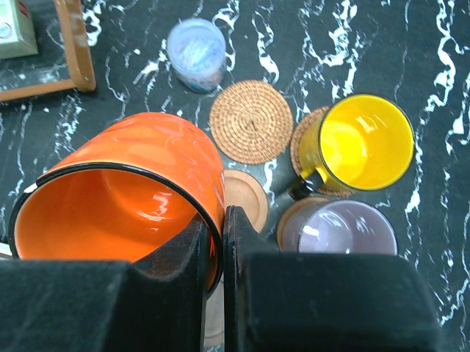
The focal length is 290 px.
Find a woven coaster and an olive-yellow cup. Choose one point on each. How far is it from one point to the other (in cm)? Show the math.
Woven coaster: pixel (250, 119), depth ≈ 33.7 cm
Olive-yellow cup: pixel (358, 148), depth ≈ 32.9 cm
Difference across the image ≈ 12.7 cm
Depth difference = 33.7 - 32.9 = 0.8 cm
Total distance = sqrt(difference across the image^2 + depth difference^2) = sqrt(12.7^2 + 0.8^2) = 12.7 cm
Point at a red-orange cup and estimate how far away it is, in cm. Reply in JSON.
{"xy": [133, 187], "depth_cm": 17.9}
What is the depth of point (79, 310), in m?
0.030
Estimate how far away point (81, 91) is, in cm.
33.7
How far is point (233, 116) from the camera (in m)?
0.337
